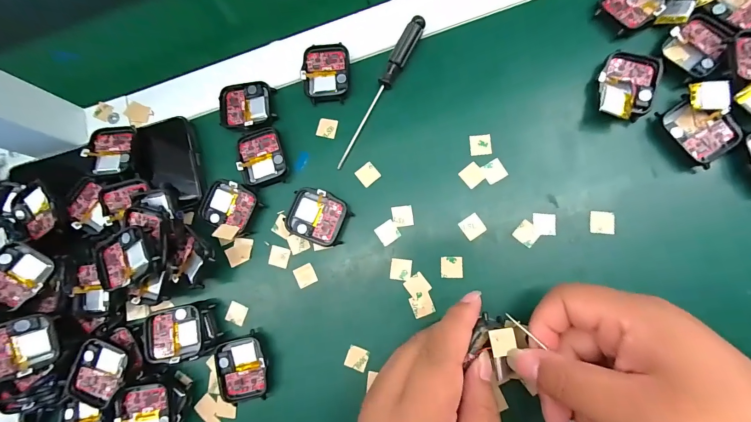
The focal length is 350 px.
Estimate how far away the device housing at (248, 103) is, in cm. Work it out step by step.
Edge pixels: (219, 116), (277, 116)
Real size ~ 4.7 cm
Apparent size = 277 - 219 = 58 px
Depth = focal length * real size / apparent size = 350 * 4.7 / 58 = 28.4 cm
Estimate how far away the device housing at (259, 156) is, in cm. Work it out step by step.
Edge pixels: (262, 128), (262, 186)
Real size ~ 4.6 cm
Apparent size = 186 - 128 = 58 px
Depth = focal length * real size / apparent size = 350 * 4.6 / 58 = 27.8 cm
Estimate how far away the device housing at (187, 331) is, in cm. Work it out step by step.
Edge pixels: (144, 350), (222, 333)
Real size ~ 6.0 cm
Apparent size = sqrt((222 - 144)**2 + (350 - 333)**2) = 80 px
Depth = focal length * real size / apparent size = 350 * 6.0 / 80 = 26.2 cm
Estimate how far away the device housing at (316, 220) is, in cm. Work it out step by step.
Edge pixels: (291, 204), (342, 226)
Real size ~ 4.2 cm
Apparent size = sqrt((342 - 291)**2 + (226 - 204)**2) = 56 px
Depth = focal length * real size / apparent size = 350 * 4.2 / 56 = 26.2 cm
